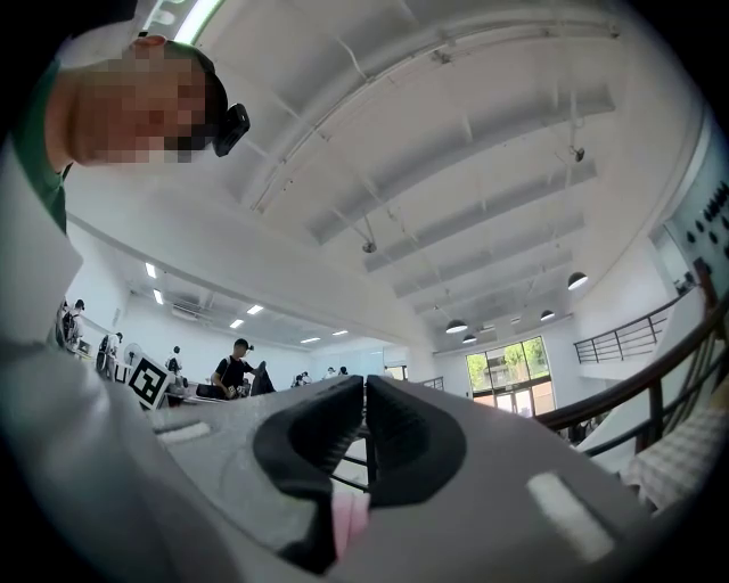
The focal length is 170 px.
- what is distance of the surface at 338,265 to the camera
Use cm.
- 361.0 centimetres
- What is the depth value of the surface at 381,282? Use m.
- 4.912 metres
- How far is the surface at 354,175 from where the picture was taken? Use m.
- 2.246 metres
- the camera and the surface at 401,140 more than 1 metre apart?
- yes
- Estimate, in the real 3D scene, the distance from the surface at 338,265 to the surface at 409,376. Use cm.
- 443.0 centimetres
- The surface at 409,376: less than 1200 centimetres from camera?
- yes
